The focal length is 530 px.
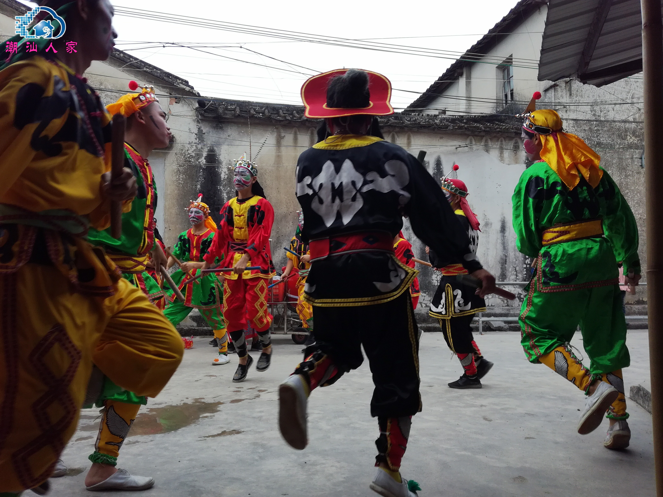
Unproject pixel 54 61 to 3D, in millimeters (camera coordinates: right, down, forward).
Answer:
(-855, -577, 1646)

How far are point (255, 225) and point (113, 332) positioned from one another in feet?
12.8

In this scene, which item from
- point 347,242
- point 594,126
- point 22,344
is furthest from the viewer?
point 594,126

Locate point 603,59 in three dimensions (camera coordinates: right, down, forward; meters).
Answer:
(2.35, -1.64, 4.61)

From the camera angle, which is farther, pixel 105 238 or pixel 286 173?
pixel 286 173

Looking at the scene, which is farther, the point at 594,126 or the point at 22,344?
the point at 594,126

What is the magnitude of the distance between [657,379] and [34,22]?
2.22 m

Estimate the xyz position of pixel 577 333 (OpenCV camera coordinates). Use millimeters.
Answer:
(4458, 1544, 9656)

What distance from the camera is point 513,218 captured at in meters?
3.53

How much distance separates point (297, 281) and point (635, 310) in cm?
823

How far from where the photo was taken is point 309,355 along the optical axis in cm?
243

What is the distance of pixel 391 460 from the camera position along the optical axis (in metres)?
2.29

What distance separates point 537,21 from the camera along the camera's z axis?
15.0 meters

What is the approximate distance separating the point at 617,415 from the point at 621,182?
11.9 meters

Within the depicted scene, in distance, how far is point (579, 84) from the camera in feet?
45.9

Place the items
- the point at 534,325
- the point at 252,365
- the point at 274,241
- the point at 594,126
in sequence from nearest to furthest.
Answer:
the point at 534,325
the point at 252,365
the point at 274,241
the point at 594,126

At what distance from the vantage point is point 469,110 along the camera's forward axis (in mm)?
17875

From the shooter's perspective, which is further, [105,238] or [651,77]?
[105,238]

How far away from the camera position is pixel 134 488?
8.41ft

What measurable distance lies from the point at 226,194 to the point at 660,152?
34.3ft

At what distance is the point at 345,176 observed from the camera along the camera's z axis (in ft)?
8.06

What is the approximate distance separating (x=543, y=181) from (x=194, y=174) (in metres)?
9.10

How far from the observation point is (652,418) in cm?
165
